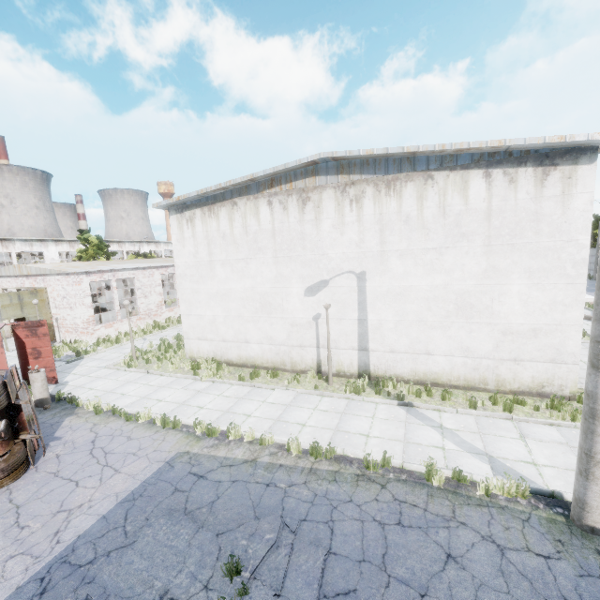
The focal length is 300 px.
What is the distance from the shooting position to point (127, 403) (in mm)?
11586

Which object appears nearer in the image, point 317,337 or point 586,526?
point 586,526

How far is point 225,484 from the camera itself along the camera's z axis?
7227 millimetres

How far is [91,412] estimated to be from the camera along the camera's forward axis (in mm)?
11109

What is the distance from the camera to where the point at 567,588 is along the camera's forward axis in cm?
467

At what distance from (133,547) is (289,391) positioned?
266 inches

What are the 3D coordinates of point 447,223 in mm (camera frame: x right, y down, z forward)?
(5164, -2672, 10492)

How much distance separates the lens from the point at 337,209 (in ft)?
38.7

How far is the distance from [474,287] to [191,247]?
12.4 metres

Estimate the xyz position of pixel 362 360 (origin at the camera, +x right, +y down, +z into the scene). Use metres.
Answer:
(2.59, 2.51, 12.45)

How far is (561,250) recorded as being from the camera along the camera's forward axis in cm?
946

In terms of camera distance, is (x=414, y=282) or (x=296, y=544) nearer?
(x=296, y=544)

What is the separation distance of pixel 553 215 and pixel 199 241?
13772 mm

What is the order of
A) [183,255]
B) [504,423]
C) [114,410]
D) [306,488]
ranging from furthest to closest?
[183,255] → [114,410] → [504,423] → [306,488]

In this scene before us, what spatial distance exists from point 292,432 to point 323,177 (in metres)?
9.32

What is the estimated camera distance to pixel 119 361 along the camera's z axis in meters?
16.5

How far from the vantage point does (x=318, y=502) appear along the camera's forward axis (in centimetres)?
653

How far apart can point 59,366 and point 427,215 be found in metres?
19.8

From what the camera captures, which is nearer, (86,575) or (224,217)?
(86,575)

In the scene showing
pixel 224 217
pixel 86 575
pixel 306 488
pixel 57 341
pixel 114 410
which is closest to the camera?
pixel 86 575

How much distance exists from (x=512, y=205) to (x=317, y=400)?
930cm

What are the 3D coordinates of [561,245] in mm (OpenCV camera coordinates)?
(8214, -1725, 9438)

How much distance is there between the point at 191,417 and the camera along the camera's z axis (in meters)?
10.4
